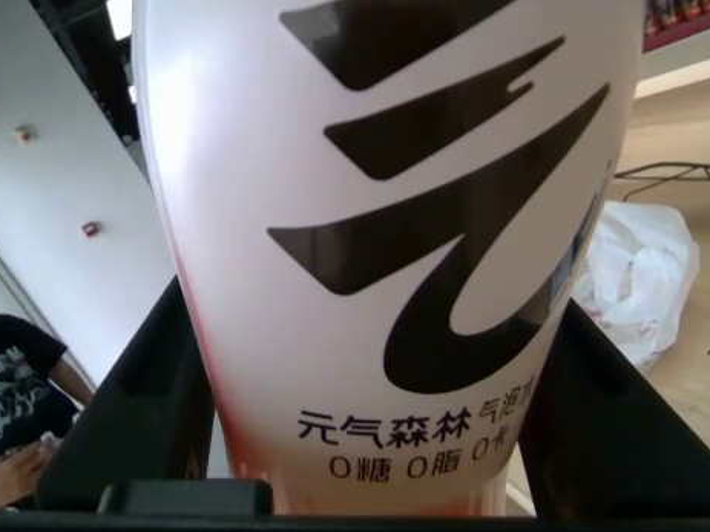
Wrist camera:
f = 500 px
Q: i need the depth for the spot at pixel x=184, y=393
In inches, please.
A: 3.2
Q: ok so the spot at pixel x=91, y=471 and the spot at pixel x=39, y=167, which one is further away from the camera in this shot
A: spot at pixel x=39, y=167
Q: What depth would a depth sensor at the camera report for the spot at pixel x=152, y=479 (inches)?
A: 2.6
Q: Hey, which is nearer the camera, the spot at pixel x=359, y=244 or the spot at pixel x=75, y=236?
A: spot at pixel x=359, y=244
Q: how far away is the spot at pixel x=121, y=445 from the camera in this shot
In inches, please.
A: 2.8
Q: How long would a straight line from the spot at pixel x=75, y=236 to the spot at pixel x=359, y=244 be (inches)?
A: 156.5
Q: Kindly provide the distance between the spot at pixel x=39, y=167 and the spot at pixel x=91, y=471. In inches, please.
A: 159.4
